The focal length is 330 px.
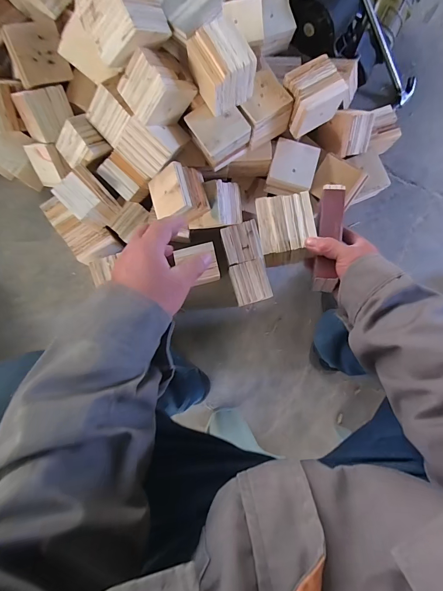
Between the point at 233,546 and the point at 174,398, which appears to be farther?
the point at 174,398

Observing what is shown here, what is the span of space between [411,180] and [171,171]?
64.0cm

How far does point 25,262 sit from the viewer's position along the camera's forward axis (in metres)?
0.908

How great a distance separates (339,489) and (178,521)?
0.627 feet

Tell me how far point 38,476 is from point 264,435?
63.6 cm

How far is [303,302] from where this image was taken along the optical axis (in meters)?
0.830

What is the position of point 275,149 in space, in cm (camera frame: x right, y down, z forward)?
(11.7, -31.6, 70.7)

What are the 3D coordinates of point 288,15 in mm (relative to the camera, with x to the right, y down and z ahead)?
(151, -624, 730)

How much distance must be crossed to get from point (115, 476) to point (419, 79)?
1.130 m

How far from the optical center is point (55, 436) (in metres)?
0.261

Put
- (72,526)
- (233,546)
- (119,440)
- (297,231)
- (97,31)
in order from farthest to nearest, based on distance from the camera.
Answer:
(97,31), (297,231), (119,440), (72,526), (233,546)

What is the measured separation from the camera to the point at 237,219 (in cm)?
74.1

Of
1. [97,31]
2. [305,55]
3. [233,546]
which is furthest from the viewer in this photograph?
[305,55]

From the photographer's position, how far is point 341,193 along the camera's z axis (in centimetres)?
48.5

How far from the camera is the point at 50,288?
0.865 metres

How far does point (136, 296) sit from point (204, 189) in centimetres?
43.8

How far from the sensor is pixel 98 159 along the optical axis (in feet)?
2.247

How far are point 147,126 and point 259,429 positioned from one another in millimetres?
702

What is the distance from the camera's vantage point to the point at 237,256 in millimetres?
752

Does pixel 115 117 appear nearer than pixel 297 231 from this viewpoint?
No

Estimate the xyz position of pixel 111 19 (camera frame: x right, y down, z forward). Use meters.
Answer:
(-0.172, -0.430, 0.509)

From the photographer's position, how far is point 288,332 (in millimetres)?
825

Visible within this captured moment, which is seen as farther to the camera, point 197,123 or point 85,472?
point 197,123
